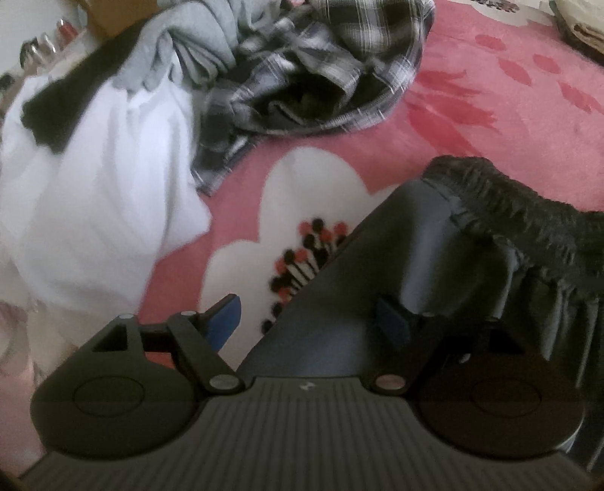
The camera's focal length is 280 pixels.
Give the depth of the black-and-white plaid shirt near [332, 72] relative to the camera.
=> 188 millimeters
what is distance of the spot at [329, 195] to the camera
=> 212 millimeters
Measure the black-and-white plaid shirt near [332, 72] to the spot at [242, 204], straight line.
=> 130 millimeters
